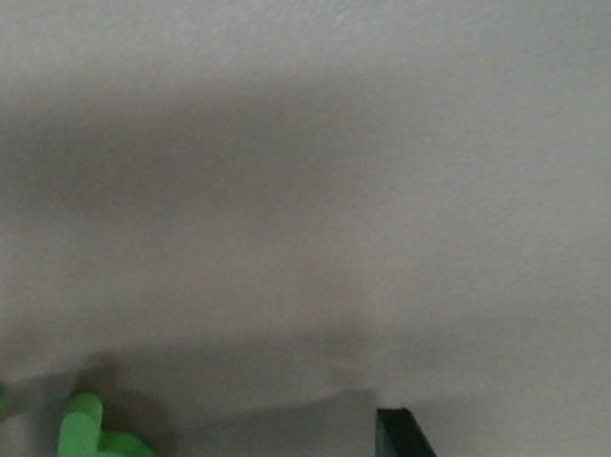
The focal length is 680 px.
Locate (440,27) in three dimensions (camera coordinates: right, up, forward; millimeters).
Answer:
(27, 41, 138)

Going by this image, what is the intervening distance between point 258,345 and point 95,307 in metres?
0.04

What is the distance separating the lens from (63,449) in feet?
0.49

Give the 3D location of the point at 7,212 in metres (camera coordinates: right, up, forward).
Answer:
(-0.064, 0.003, 0.140)

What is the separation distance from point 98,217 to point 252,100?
0.137ft

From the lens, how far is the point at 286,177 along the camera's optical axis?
5.67 inches

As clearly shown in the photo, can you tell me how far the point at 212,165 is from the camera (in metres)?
0.14

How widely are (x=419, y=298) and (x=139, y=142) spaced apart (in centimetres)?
7.0

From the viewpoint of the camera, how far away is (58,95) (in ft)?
0.44

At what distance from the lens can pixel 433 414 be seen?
0.537ft

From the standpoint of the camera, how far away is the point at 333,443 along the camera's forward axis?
164 mm

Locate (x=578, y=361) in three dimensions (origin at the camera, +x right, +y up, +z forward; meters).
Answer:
(0.061, -0.029, 0.163)

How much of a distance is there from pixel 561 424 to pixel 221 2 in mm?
122

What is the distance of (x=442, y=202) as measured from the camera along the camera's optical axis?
0.488ft

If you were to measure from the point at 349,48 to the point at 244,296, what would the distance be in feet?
0.19

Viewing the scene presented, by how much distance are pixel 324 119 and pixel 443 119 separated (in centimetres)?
2.5

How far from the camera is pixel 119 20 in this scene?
0.430 feet

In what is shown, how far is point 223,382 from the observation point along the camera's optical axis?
157mm

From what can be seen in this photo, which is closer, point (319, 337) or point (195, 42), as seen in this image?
point (195, 42)

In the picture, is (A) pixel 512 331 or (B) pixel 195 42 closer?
(B) pixel 195 42

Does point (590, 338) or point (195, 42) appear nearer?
point (195, 42)
